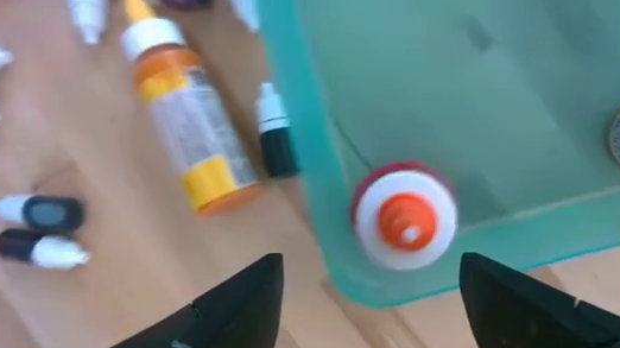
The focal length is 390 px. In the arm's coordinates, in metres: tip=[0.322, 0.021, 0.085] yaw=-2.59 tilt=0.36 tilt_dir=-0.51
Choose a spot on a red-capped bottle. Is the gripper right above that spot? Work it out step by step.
Red-capped bottle: pixel (404, 216)
Where the gripper would land: (381, 274)
Gap right in the image ≈ 0.007 m
Gap up in the image ≈ 0.017 m
Image right, in the arm's axes = (cos(yaw), sin(yaw)) = (cos(-2.59), sin(-2.59)) = (-0.852, -0.524)
Image up, in the arm's axes = (-sin(yaw), cos(yaw)) = (0.524, -0.852)
Move = gap right × image right + gap up × image up = 0.007 × (-0.852, -0.524) + 0.017 × (0.524, -0.852) = (0.003, -0.018) m
Goal = tip + move = (0.322, 0.021) + (0.003, -0.018) = (0.325, 0.003) m
Length of the move = √(0.003² + (-0.018)²) = 0.018 m
Lined up (within 0.02 m)? 0.018 < 0.02, so yes
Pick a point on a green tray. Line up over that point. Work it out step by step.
Green tray: pixel (323, 222)
Where the gripper would land: (381, 274)
Gap right in the image ≈ -0.039 m
Gap up in the image ≈ 0.006 m
Image right, in the arm's axes = (cos(yaw), sin(yaw)) = (cos(-2.59), sin(-2.59)) = (-0.852, -0.524)
Image up, in the arm's axes = (-sin(yaw), cos(yaw)) = (0.524, -0.852)
Move = gap right × image right + gap up × image up = -0.039 × (-0.852, -0.524) + 0.006 × (0.524, -0.852) = (0.036, 0.015) m
Goal = tip + move = (0.322, 0.021) + (0.036, 0.015) = (0.358, 0.036) m
Length of the move = √(0.036² + 0.015²) = 0.039 m
Lined up to begin with (within 0.02 m)? 0.039 ≥ 0.02, so no
